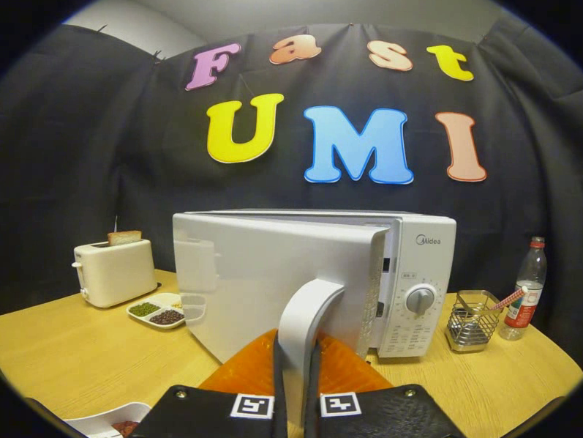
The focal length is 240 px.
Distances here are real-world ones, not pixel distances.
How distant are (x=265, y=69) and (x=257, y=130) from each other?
347mm

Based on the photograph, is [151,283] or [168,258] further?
[168,258]

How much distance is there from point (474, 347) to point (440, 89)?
2.982ft

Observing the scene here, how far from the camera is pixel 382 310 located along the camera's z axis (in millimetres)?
265

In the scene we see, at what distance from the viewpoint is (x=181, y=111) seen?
0.853 meters

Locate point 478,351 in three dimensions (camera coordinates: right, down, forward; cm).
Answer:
(28.9, 22.5, 22.6)

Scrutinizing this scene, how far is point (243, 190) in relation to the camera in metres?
0.778

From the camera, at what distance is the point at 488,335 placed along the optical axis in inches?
9.43

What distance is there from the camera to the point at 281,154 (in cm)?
75.0

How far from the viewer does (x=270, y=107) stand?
770mm

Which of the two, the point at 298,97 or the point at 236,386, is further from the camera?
the point at 298,97

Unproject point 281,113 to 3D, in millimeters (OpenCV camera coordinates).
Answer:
(-37, -419, 758)

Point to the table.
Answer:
[63,352]

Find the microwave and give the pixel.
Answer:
(407, 257)

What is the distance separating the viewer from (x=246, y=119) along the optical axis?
78.9 cm

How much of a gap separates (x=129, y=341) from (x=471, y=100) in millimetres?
1260

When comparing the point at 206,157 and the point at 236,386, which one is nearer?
the point at 236,386

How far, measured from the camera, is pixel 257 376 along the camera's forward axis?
0.080 metres
